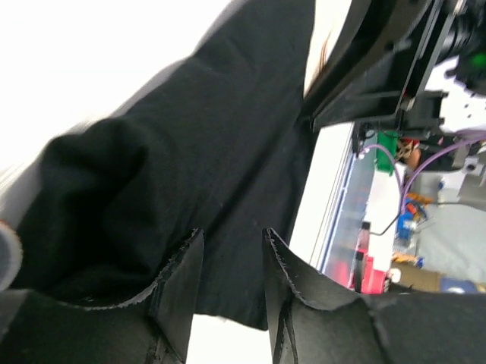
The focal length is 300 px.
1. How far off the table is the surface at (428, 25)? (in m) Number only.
0.09
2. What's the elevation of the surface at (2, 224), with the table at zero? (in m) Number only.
0.00
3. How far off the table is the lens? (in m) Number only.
0.09
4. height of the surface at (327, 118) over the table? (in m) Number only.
0.03
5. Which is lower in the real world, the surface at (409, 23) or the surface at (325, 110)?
surface at (325, 110)
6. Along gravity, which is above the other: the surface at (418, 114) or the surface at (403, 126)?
surface at (418, 114)
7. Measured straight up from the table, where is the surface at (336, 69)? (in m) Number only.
0.03
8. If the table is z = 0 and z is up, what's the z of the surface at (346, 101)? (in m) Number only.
0.04
